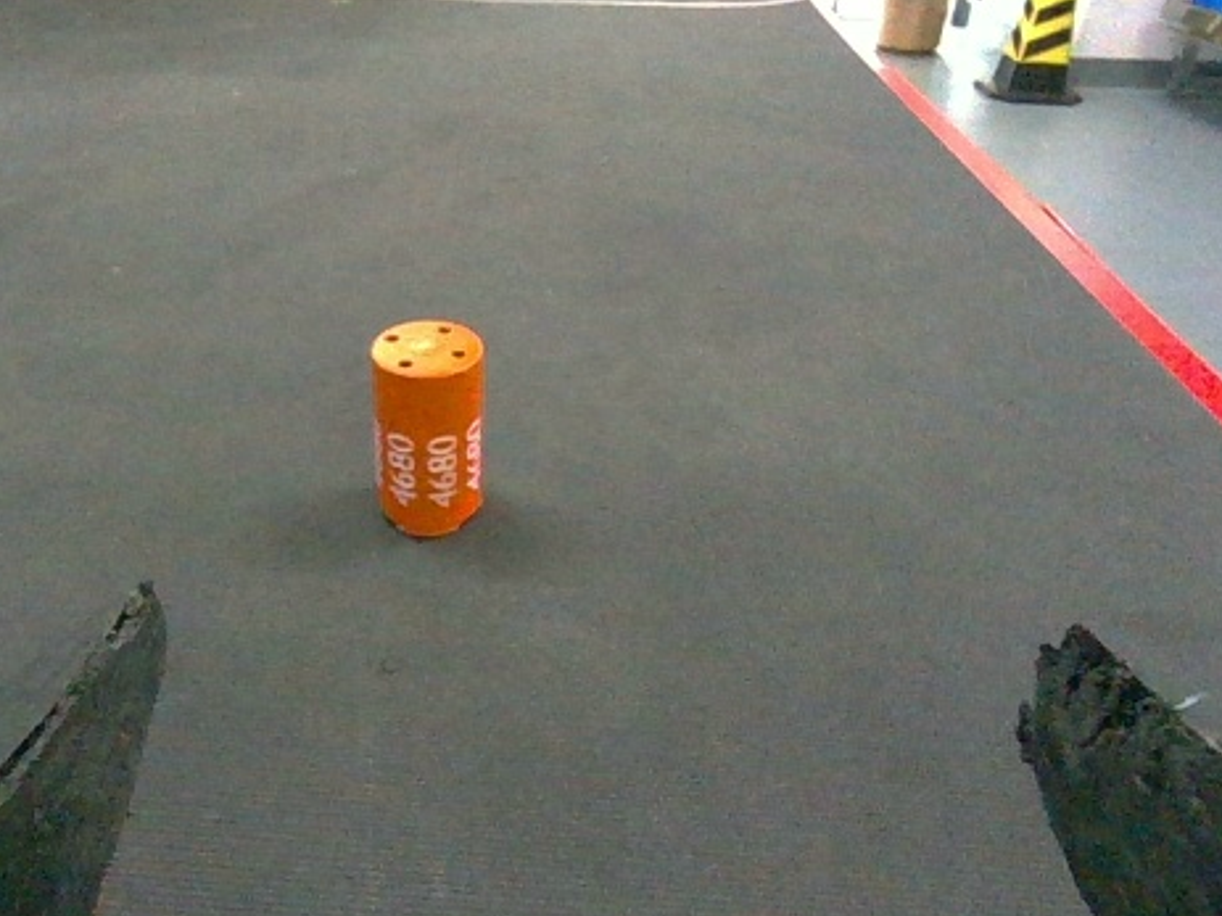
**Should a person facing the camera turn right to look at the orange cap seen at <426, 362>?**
yes

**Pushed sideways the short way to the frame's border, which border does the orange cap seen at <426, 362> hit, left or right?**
left

